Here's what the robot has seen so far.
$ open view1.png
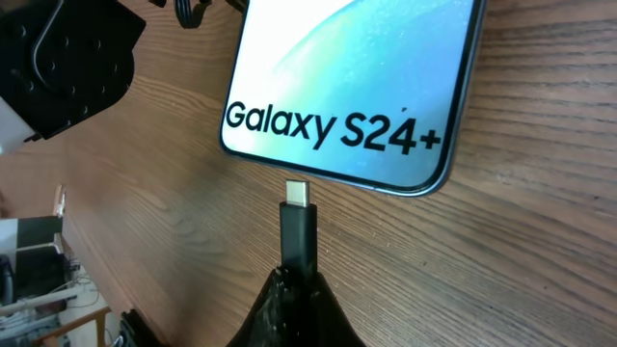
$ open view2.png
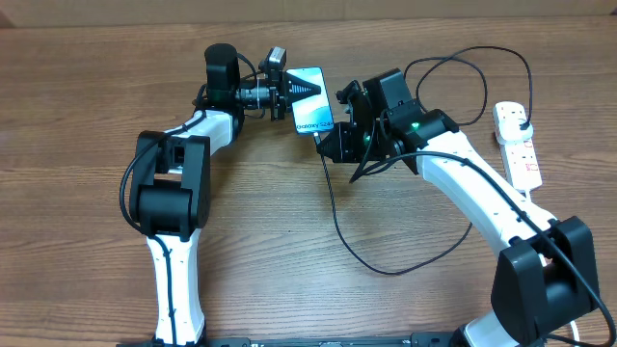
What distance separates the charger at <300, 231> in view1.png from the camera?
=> 88 mm
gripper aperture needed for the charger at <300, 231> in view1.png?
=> 10 mm
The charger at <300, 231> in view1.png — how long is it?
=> 26 mm
